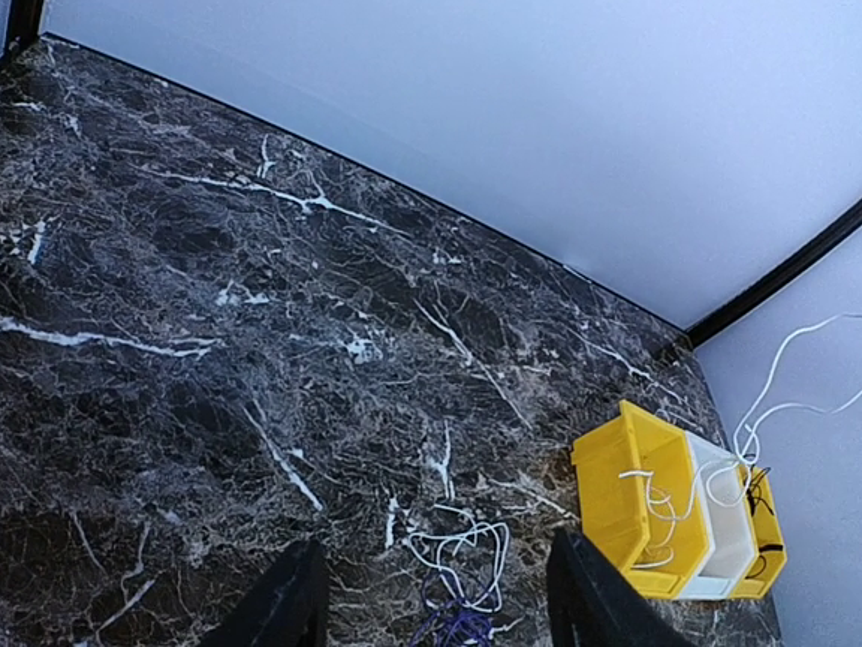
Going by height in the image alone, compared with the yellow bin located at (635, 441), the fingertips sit lower.
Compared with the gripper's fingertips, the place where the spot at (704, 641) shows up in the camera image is lower.
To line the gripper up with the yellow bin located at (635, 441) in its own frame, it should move 18.2cm right and 20.8cm down.
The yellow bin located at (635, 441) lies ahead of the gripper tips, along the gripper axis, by 26.9cm.
